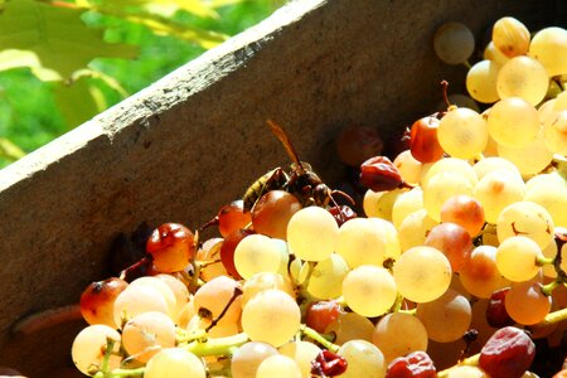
A gripper closing on the red grape located at column 171, row 247 needs an opening of about 13 mm.
Side to side, the width of the translucent grape located at column 271, row 318 is about 14 mm.
Measured across, the green stem located at column 217, row 345 comes to 4 mm.
